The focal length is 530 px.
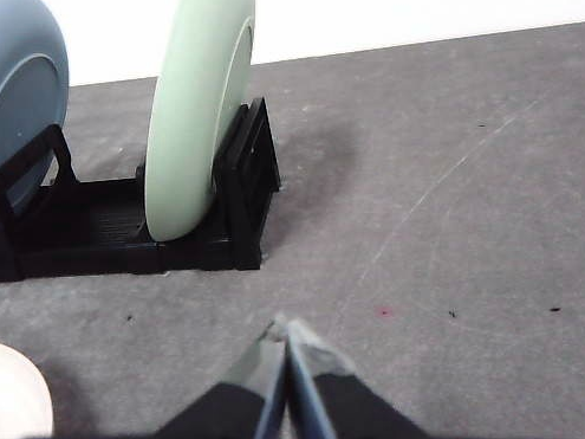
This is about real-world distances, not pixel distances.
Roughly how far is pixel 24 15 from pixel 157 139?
0.512 ft

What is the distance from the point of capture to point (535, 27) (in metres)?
0.714

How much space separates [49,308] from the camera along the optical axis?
35.9 cm

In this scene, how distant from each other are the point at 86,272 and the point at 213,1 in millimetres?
212

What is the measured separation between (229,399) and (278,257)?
0.281m

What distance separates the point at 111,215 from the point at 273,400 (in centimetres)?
37.8

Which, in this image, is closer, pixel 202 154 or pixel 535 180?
pixel 202 154

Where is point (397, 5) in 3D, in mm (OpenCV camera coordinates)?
(140, -285, 719)

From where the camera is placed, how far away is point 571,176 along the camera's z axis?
395mm

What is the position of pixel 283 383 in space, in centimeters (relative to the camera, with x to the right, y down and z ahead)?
(-0.2, 3.5, 11.2)

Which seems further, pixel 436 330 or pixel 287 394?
pixel 436 330

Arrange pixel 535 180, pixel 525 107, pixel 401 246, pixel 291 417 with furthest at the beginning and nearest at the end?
pixel 525 107
pixel 535 180
pixel 401 246
pixel 291 417

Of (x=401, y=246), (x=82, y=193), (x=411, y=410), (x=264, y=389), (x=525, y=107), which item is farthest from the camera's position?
(x=525, y=107)

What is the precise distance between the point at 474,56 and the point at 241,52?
41.0 centimetres

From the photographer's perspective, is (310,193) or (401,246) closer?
(401,246)

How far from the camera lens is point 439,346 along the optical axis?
0.918ft

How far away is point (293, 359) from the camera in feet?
0.353

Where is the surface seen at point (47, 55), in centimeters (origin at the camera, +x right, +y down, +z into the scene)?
(-17.7, -11.9, 38.8)

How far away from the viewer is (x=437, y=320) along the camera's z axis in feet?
0.968

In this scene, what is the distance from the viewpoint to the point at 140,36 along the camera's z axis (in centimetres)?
77.8

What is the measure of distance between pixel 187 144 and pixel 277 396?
0.205m

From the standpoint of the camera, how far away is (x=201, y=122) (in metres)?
0.289

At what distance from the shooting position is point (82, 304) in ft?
1.173
